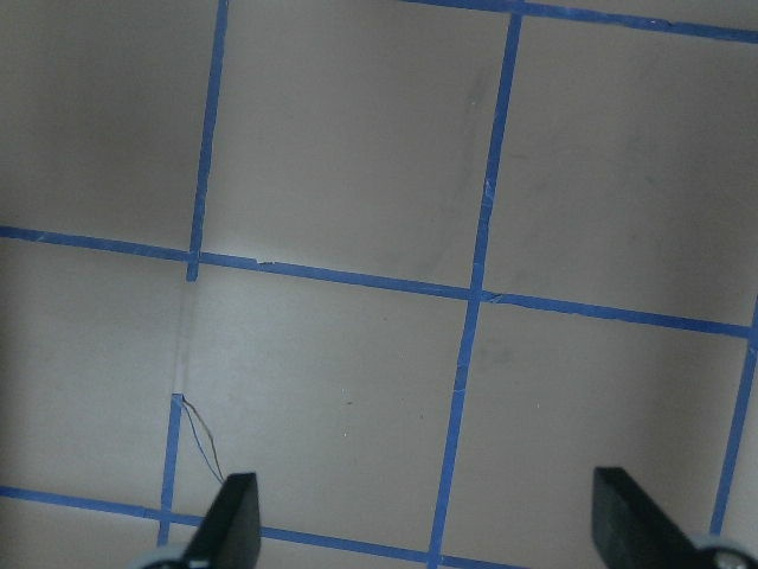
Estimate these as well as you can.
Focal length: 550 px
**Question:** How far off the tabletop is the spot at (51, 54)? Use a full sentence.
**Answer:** Relative to the tabletop, the height of the spot at (51, 54) is 0 inches.

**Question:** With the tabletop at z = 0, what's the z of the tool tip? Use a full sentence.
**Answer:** The fingertips are 13 inches off the tabletop.

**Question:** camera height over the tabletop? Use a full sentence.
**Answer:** The lens's height over the tabletop is 19 inches.

